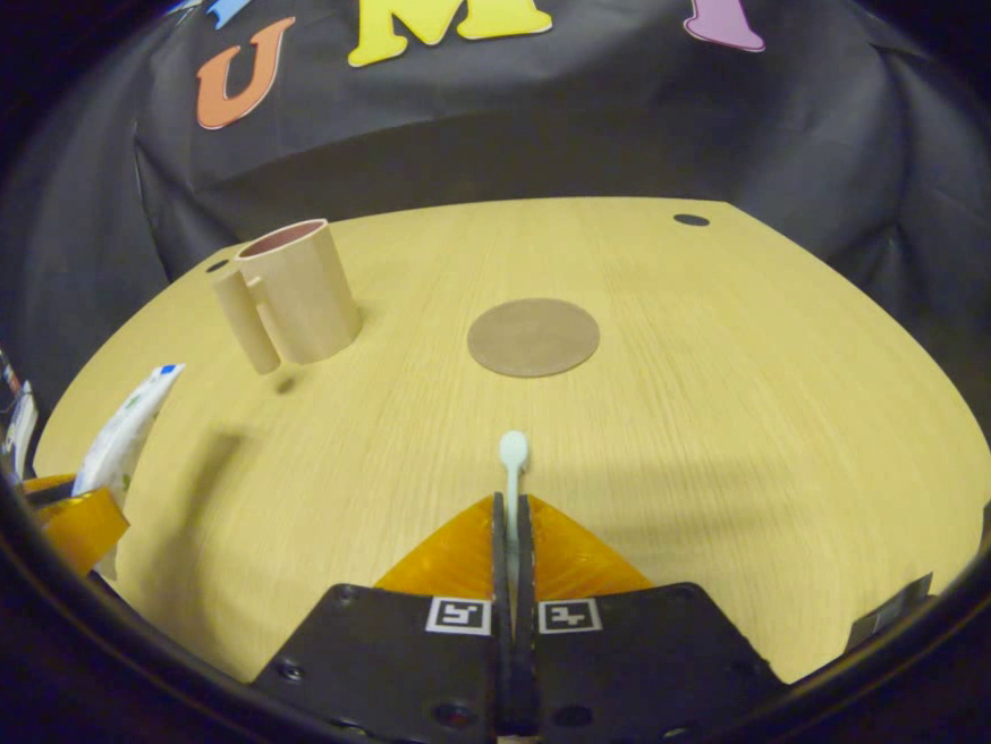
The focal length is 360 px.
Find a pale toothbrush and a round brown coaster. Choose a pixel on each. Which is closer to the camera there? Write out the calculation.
Pale toothbrush: pixel (510, 459), depth ≈ 16.4 cm
Round brown coaster: pixel (532, 337), depth ≈ 25.5 cm
Comparison: 16.4 < 25.5
Closer: pale toothbrush
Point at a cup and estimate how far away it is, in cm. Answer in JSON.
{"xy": [297, 292], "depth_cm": 20.9}
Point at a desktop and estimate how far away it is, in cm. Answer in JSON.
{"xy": [751, 403], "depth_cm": 18.7}
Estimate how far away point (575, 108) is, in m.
0.471
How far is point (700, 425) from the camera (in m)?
0.178
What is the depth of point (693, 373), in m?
0.214
